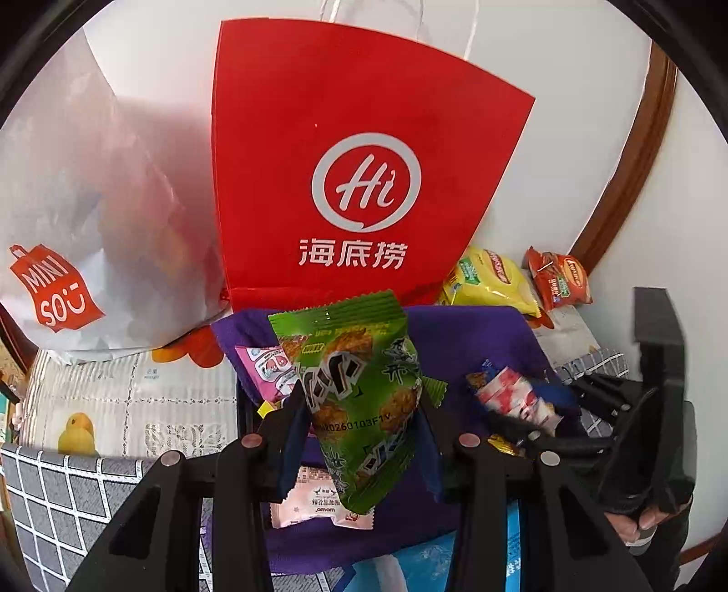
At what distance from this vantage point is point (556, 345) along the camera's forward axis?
354 mm

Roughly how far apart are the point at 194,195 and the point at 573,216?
64.7 cm

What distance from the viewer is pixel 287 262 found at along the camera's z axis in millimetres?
229

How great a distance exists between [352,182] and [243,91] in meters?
0.103

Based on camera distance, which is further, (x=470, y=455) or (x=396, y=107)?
(x=396, y=107)

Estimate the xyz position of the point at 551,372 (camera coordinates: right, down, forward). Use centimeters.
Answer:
(22.9, 6.6, 27.1)

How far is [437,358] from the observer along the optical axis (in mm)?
284

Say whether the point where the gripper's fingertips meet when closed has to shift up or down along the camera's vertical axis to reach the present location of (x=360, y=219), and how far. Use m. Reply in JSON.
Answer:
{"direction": "up", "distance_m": 0.112}

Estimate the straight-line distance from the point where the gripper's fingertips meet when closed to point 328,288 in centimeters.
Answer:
14.6

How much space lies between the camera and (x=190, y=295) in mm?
223

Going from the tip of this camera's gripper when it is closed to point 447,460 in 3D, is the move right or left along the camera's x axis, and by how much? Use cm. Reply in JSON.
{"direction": "right", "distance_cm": 2.6}

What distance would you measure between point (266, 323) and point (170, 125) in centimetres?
22.7

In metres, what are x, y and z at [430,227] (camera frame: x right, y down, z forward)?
(0.063, -0.078, 0.231)

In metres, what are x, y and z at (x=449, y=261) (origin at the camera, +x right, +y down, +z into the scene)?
(0.090, -0.055, 0.264)

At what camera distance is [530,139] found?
0.938ft

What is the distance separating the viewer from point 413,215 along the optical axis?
218 millimetres

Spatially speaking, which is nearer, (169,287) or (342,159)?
(342,159)

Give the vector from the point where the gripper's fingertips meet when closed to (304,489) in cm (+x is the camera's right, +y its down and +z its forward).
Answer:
(-3.6, 8.1, 2.9)

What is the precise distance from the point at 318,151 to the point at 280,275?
0.114 metres

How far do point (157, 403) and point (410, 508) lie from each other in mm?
231

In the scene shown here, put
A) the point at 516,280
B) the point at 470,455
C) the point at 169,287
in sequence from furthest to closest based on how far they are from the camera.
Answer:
the point at 516,280, the point at 169,287, the point at 470,455

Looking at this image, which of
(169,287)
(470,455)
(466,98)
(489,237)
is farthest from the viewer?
(489,237)

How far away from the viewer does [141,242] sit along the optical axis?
15.1 centimetres

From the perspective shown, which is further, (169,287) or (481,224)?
(481,224)

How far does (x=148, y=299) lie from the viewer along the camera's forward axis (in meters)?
0.179

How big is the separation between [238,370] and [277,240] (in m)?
0.106

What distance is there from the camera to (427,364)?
0.277 m
